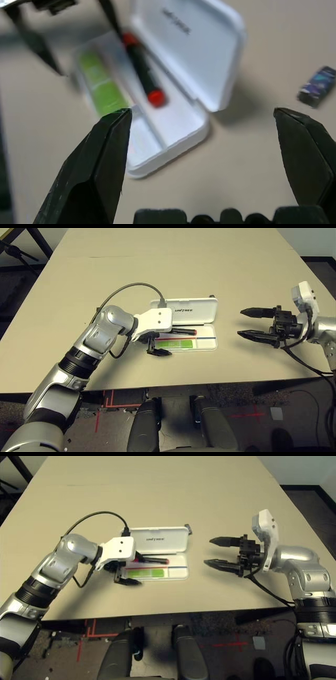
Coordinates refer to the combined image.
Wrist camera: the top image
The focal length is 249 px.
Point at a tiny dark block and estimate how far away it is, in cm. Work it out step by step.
Position in the image: (320, 85)
Edges: (309, 78), (327, 94)
Span in pixels = √((327 - 309)² + (94 - 78)²) = 24 px
Physical span ≈ 2.2 cm
Depth = focal length × physical span / span in pixels = 249 × 2.2 / 24 = 22.8 cm
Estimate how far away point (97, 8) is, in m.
0.40
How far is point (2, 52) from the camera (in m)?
0.35
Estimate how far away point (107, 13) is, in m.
0.27
